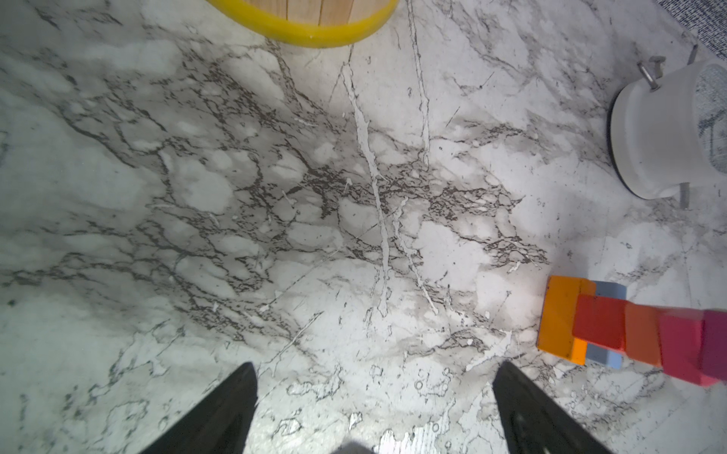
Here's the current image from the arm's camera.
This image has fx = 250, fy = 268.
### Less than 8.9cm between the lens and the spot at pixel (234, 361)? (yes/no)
No.

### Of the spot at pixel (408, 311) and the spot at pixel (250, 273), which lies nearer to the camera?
Measured from the camera, the closer of the spot at pixel (408, 311) and the spot at pixel (250, 273) is the spot at pixel (250, 273).

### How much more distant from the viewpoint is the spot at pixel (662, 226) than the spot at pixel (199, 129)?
The depth of the spot at pixel (662, 226) exceeds that of the spot at pixel (199, 129) by 13.6cm.

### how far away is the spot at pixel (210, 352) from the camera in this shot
The picture puts the spot at pixel (210, 352) at a depth of 13.4cm.

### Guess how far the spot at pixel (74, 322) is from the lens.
The spot at pixel (74, 322) is at a depth of 11.8cm.

